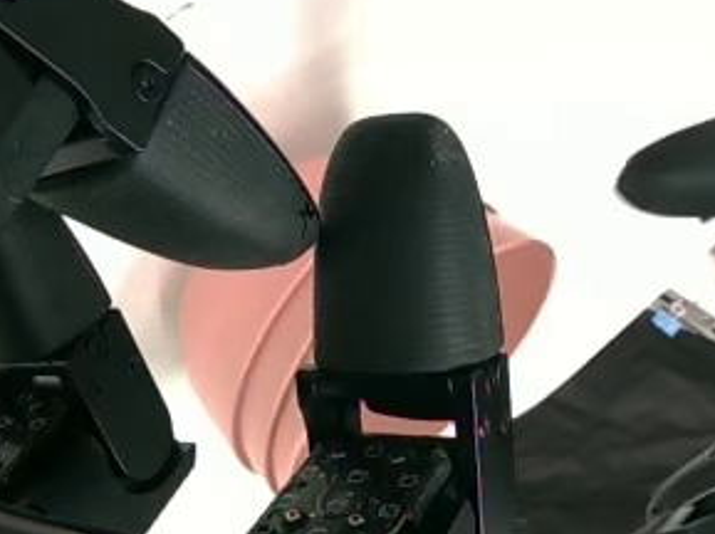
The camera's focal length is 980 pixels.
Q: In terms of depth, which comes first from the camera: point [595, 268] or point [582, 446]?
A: Point [595, 268]
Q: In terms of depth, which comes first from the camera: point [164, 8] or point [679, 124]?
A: Point [164, 8]
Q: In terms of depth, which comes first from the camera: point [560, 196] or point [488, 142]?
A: Point [488, 142]
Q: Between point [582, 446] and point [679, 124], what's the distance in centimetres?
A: 43.1 cm
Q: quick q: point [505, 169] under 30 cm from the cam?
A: No
